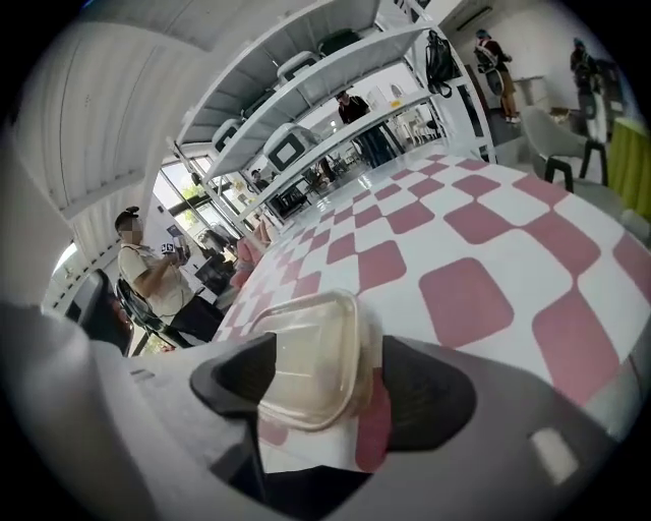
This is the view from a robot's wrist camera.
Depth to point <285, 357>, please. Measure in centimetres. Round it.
Approximately 15 cm.
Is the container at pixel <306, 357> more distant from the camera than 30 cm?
No.
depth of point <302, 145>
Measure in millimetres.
Approximately 891 mm.
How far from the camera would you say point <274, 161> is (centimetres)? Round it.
Approximately 100 cm.
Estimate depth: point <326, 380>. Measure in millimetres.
Approximately 137 mm.
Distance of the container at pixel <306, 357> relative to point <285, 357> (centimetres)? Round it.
Approximately 3 cm.
